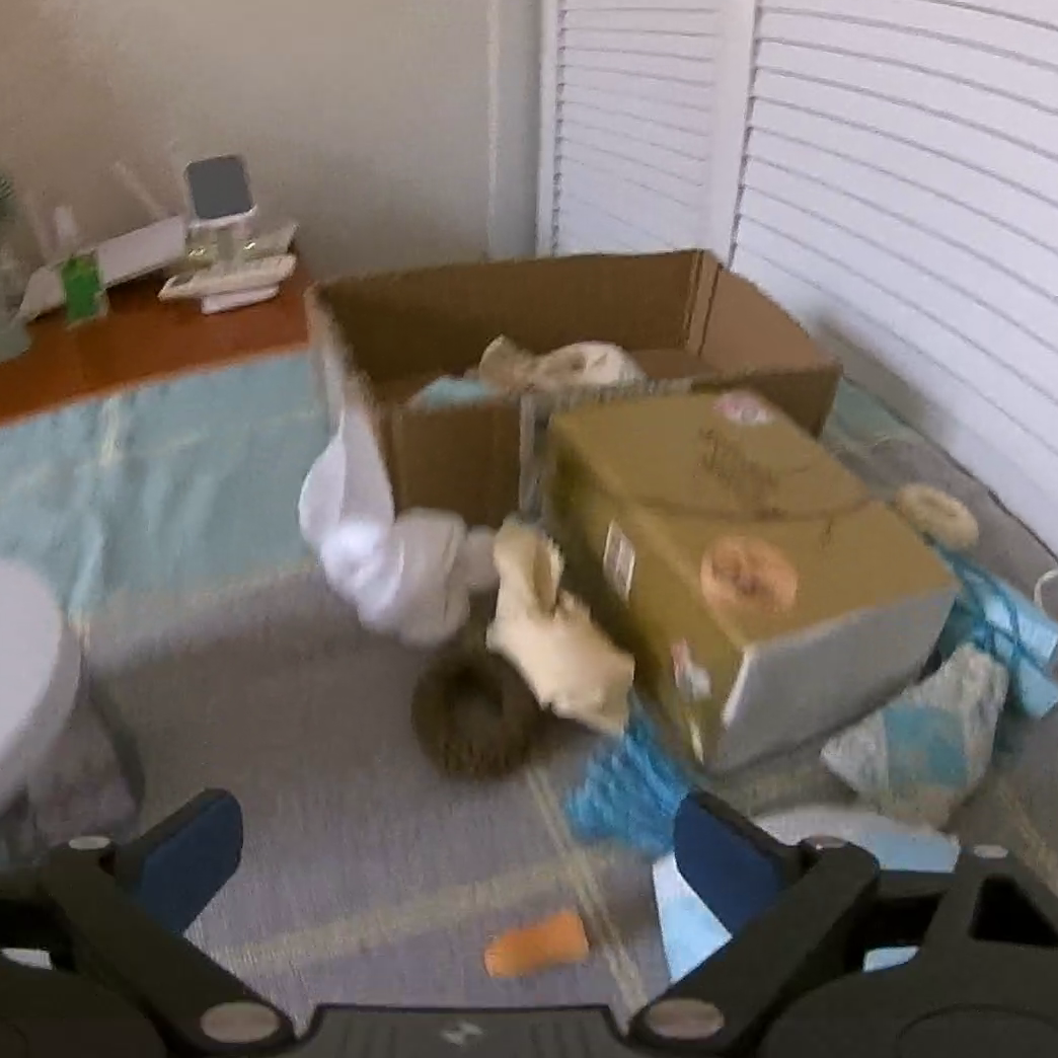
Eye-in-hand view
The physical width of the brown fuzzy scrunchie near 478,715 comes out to 0.038 meters.
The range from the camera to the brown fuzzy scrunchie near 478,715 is 0.238 meters.
